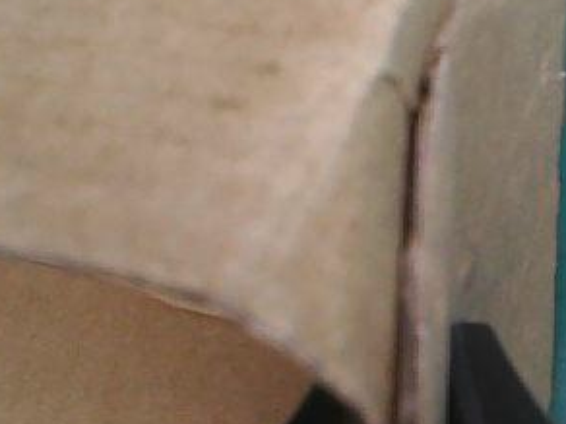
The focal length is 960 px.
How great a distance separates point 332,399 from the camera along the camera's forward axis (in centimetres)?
9.7

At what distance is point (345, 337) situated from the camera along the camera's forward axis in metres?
0.079

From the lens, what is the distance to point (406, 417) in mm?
92

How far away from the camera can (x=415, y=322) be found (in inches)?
3.58
